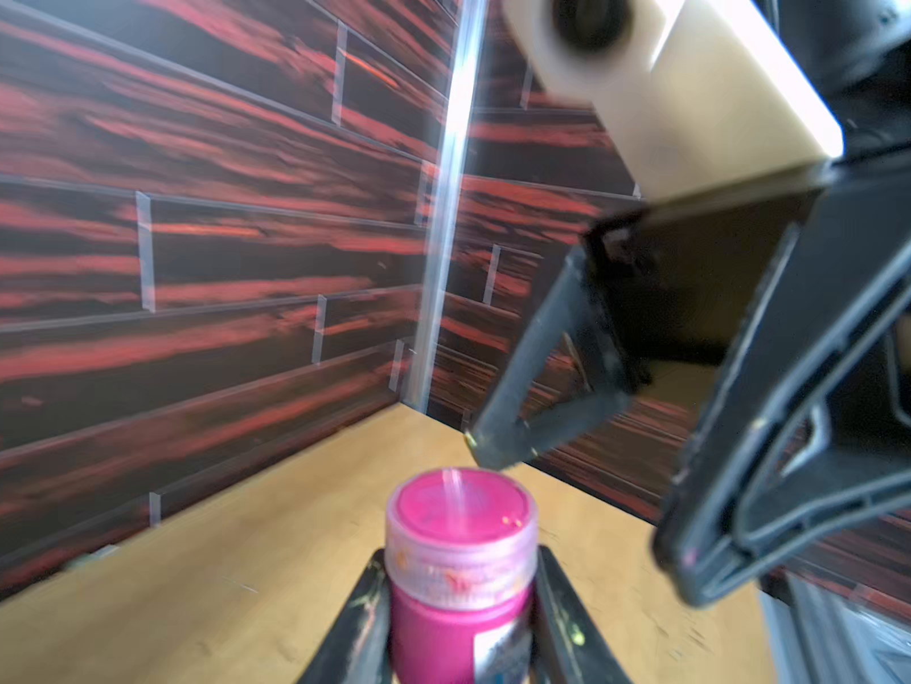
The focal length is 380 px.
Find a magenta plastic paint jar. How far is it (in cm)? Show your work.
Pixel: (461, 542)
Endpoints: (389, 576), (533, 576)
Size in the image = 533 − 389 = 144 px
True size ≈ 2.8 cm
Distance = focal length × true size / size in the image = 380 × 2.8 / 144 = 7.4 cm
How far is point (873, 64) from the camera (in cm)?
11.6
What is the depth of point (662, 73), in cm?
10.2
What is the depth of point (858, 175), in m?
0.086
